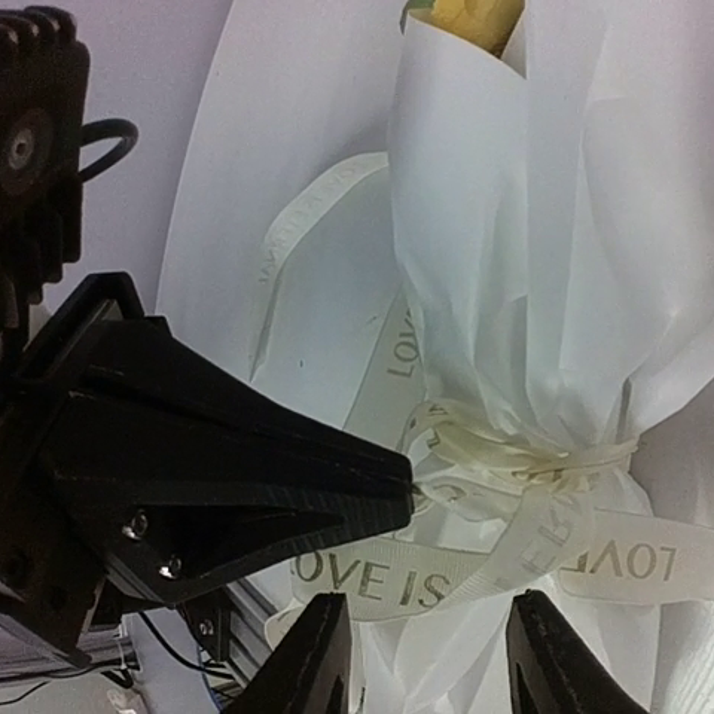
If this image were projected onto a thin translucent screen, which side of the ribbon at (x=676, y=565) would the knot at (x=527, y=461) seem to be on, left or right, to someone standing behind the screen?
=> right
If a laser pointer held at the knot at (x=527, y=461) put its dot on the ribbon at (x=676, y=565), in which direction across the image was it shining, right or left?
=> right
